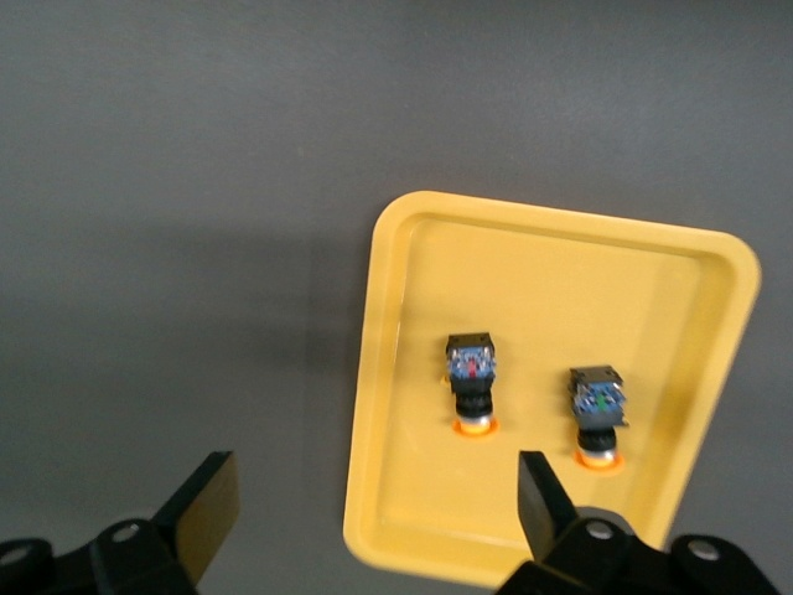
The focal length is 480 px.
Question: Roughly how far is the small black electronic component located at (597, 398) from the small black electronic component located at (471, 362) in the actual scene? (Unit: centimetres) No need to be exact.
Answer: 10

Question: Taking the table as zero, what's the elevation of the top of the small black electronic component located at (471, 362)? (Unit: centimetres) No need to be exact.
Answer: 3

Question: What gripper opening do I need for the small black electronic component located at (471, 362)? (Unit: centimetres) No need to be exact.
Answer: 3

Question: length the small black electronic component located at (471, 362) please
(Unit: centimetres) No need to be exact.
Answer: 8

